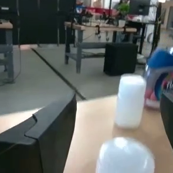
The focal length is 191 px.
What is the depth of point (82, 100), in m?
2.402
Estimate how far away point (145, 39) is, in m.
4.512
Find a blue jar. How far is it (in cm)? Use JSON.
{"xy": [167, 81], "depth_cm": 27.4}
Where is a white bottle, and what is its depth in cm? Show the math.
Location: (129, 100)
Opposite edges: (127, 128), (134, 74)
Size in the image = sqrt((134 - 127)^2 + (128 - 74)^2) = 54 px
Physical size: about 6.8 cm
Distance from the camera = focal length * physical size / size in the image = 191 * 6.8 / 54 = 24.1 cm
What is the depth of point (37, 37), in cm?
453.0
